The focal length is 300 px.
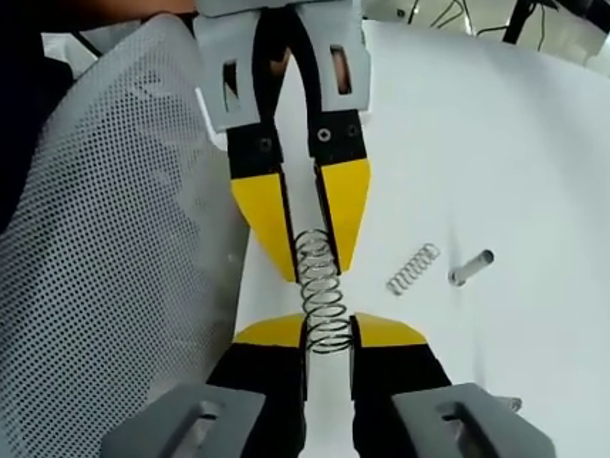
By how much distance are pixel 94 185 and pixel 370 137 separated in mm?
267

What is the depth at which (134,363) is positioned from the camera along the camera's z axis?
180 millimetres

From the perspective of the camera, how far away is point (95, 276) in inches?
6.43

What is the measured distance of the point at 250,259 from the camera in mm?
259

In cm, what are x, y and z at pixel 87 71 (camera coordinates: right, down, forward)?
(-14.8, -9.7, 14.1)

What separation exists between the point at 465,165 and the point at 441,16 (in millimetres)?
2190

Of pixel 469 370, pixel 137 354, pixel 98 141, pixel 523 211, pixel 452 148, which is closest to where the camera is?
pixel 98 141

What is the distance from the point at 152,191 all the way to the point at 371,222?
187 mm

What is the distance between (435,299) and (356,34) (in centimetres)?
21.1

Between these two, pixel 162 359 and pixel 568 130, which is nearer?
pixel 162 359

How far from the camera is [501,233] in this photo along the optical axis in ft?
0.83

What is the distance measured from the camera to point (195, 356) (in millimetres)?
227

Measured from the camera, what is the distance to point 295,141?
0.31 meters

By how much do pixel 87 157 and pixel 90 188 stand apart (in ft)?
0.07

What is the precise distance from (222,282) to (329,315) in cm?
16.6

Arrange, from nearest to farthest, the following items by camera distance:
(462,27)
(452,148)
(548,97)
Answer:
(452,148)
(548,97)
(462,27)

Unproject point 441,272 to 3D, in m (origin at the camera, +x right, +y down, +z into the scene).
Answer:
(0.118, 0.041, 0.244)

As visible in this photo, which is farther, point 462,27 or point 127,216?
point 462,27

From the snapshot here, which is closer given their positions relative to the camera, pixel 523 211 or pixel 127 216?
pixel 127 216

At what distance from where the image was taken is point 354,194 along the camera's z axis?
122 millimetres

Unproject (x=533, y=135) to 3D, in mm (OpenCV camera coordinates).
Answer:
(306, -113, 303)

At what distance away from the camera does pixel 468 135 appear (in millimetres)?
306

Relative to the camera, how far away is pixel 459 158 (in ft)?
0.96
